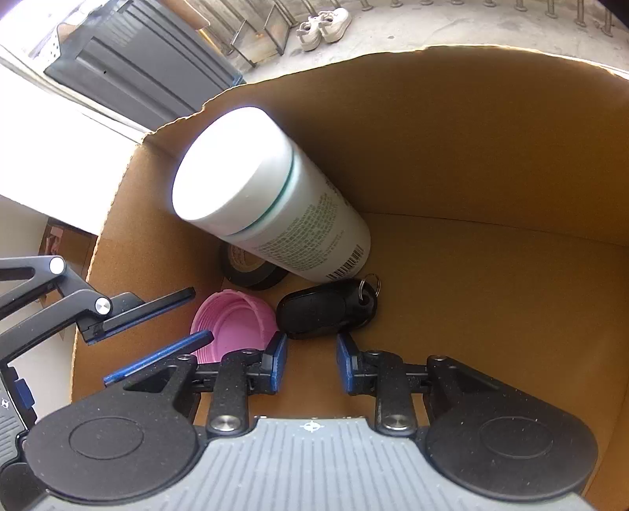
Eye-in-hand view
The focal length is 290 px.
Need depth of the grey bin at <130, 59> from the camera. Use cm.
57.3cm
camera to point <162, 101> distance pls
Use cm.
72.0cm
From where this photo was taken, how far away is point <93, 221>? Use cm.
59.8cm
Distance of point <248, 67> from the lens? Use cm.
114.6cm
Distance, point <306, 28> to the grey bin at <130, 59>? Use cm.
76.2cm
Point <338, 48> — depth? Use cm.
92.6cm
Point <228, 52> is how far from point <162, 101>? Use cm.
68.0cm
